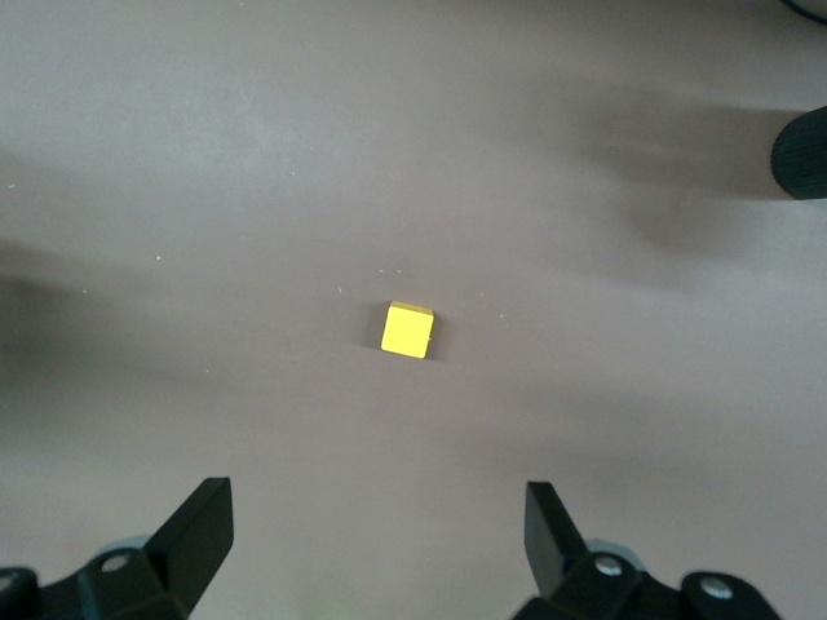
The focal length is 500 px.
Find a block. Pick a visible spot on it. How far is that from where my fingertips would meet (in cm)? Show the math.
Where the fingertips would meet: at (383, 494), depth ≈ 16.4 cm
Block: at (407, 330), depth ≈ 56.3 cm
Forward = object depth - fingertip depth = 56.3 - 16.4 = 39.9 cm
Right of the fingertips ≈ 0.1 cm
Down from the fingertips ≈ -4.0 cm
Straight-line distance = √(forward² + right² + down²) = √(39.9² + 0.1² + (-4.0)²) = 40.1 cm
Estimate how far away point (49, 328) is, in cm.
60.8
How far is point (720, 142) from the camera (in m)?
0.555
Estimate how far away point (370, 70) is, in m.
0.552
